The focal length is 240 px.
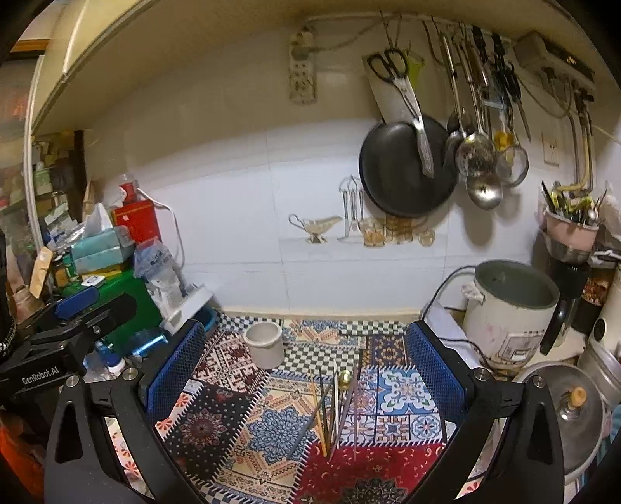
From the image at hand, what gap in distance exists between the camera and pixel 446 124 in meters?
0.42

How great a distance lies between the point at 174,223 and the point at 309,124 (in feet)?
1.64

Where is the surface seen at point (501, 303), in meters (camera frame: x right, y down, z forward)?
(0.392, 0.095, 0.350)

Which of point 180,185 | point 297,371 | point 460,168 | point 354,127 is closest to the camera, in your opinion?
point 460,168

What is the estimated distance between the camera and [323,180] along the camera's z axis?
546mm

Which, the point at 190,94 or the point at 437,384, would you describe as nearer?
the point at 437,384

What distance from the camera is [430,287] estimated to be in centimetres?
59.2

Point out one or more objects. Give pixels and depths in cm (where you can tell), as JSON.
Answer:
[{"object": "rice cooker", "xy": [509, 314]}, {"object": "pan", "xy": [404, 167], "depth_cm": 42.7}, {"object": "patterned mat", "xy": [217, 423], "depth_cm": 38.2}, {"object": "lidded pot", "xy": [563, 399]}, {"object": "small white cup", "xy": [265, 345], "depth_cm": 50.0}, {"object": "gold spoon", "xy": [345, 380], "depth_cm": 46.9}]

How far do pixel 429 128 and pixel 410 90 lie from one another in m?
0.09

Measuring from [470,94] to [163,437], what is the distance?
0.97 meters

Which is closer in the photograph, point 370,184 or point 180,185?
point 370,184

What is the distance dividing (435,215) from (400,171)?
0.562 ft

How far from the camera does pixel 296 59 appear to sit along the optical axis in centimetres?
41.0

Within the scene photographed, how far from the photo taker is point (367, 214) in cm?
55.7

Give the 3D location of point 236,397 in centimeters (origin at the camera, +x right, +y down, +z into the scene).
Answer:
(-15.3, 31.8, 45.3)

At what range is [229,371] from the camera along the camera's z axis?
53.1 cm

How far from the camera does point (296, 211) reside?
58.8cm

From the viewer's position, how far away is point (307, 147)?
1.713 feet
